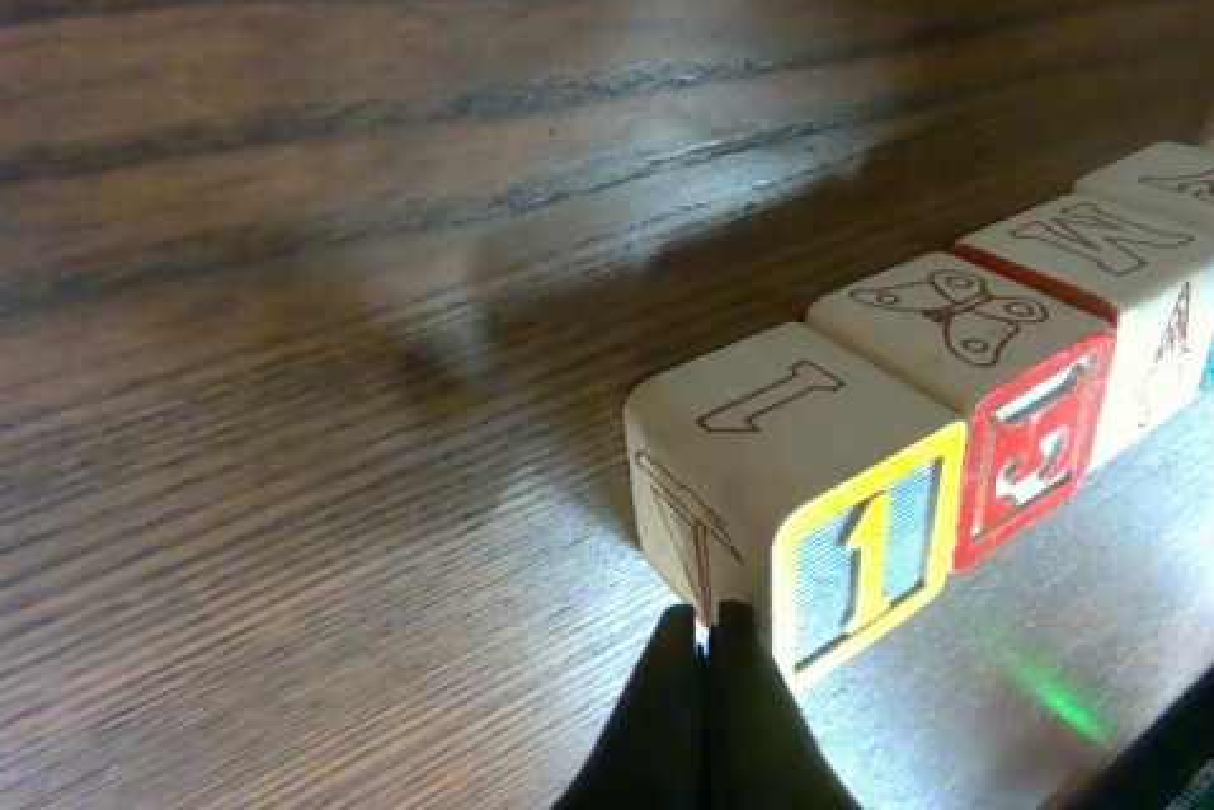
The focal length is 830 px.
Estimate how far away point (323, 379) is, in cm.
8.2
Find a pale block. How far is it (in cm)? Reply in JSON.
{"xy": [793, 453], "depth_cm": 9.2}
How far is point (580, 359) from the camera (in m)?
0.099
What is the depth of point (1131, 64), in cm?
14.1
